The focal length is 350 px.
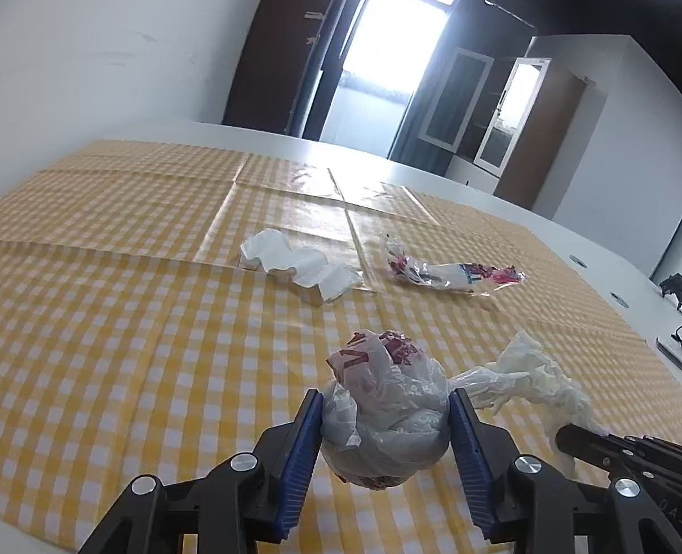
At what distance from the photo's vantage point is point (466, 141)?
116.32 inches

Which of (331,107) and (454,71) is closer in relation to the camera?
(454,71)

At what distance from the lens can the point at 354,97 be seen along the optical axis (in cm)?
331.8

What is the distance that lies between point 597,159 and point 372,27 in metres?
2.496

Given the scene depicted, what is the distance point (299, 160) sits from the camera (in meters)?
0.787

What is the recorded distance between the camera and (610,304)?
2.028 ft

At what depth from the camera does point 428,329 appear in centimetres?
32.6

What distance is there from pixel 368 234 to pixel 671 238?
3.949 m

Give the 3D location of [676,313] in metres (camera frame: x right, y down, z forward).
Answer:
(1.328, 0.099, 0.893)

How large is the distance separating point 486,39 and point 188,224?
370.2 centimetres

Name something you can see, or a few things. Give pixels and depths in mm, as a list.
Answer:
- balled white-and-red plastic bag (389,422): 101 mm
- yellow-checked worktop (99,304): 235 mm

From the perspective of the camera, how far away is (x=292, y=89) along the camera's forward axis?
2.118m

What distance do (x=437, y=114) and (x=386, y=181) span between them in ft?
9.157

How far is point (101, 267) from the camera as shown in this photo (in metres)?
0.273

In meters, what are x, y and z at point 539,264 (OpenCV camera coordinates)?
(0.420, -0.037, 0.655)

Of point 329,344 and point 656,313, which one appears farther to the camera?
point 656,313

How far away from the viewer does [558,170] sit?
226.1 centimetres

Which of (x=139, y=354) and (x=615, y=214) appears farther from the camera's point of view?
(x=615, y=214)
